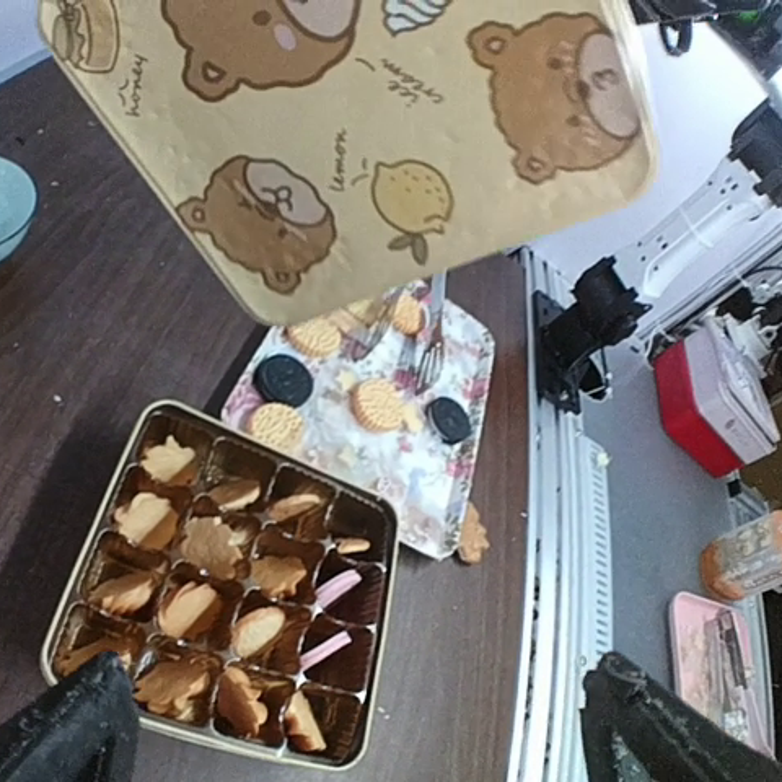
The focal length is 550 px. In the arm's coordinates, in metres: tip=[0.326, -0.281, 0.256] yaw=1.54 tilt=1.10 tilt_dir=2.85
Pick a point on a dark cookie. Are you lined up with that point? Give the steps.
Dark cookie: at (284, 382)
Spot straight below the gripper: (178, 714)
Gap right in the image: about 0.051 m
Gap up in the image: about 0.251 m
Image right, in the arm's axes = (cos(yaw), sin(yaw)) = (cos(1.54), sin(1.54)) = (0.031, 1.000)
Image up, in the arm's axes = (-sin(yaw), cos(yaw)) = (-1.000, 0.031)
Move = gap right * image right + gap up * image up = 0.051 * (0.031, 1.000) + 0.251 * (-1.000, 0.031) = (-0.249, 0.059) m
New position = tip + move = (0.326, -0.281) + (-0.249, 0.059) = (0.077, -0.222) m
Distance to move = sqrt((-0.249)^2 + 0.059^2) = 0.256 m
Lined up (within 0.02 m)? 0.256 >= 0.02, so no
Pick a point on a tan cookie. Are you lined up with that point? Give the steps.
Tan cookie: at (375, 399)
Spot straight below the gripper: (178, 714)
Gap right in the image: about 0.132 m
Gap up in the image: about 0.259 m
Image right, in the arm's axes = (cos(yaw), sin(yaw)) = (cos(1.54), sin(1.54)) = (0.031, 1.000)
Image up, in the arm's axes = (-sin(yaw), cos(yaw)) = (-1.000, 0.031)
Move = gap right * image right + gap up * image up = 0.132 * (0.031, 1.000) + 0.259 * (-1.000, 0.031) = (-0.255, 0.140) m
New position = tip + move = (0.326, -0.281) + (-0.255, 0.140) = (0.071, -0.141) m
Distance to move = sqrt((-0.255)^2 + 0.140^2) = 0.291 m
Lined up (within 0.02 m)? 0.291 >= 0.02, so no
